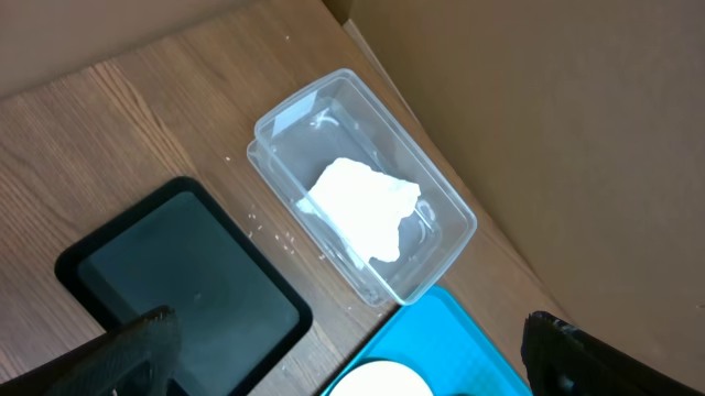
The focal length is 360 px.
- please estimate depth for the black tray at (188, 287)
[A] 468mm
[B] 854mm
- [A] 468mm
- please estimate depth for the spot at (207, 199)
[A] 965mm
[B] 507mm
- [B] 507mm
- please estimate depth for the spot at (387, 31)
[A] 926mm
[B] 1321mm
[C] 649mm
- [C] 649mm
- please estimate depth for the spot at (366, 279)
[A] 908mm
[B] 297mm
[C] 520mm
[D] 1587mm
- [C] 520mm
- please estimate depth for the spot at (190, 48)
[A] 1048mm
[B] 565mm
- [B] 565mm
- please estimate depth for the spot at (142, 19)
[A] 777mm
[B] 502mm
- [B] 502mm
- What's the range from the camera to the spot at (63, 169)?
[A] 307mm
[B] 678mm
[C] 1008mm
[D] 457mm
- [D] 457mm
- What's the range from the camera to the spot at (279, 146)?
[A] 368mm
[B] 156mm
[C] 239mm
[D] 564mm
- [D] 564mm
